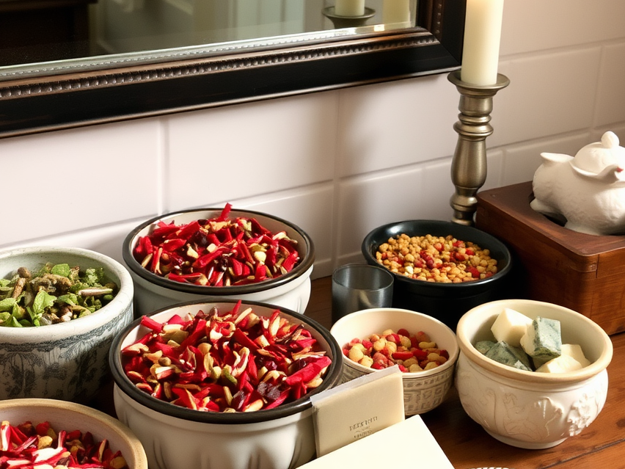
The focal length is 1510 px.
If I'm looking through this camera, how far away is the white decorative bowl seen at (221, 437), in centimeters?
Roughly 98.0 cm.
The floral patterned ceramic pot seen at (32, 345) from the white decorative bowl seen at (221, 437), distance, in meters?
About 0.149 m, straight-line.
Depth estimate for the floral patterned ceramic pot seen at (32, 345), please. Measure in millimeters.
The depth is 1029 mm.
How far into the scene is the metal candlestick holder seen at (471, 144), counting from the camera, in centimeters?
Roughly 128.3 cm from the viewpoint.
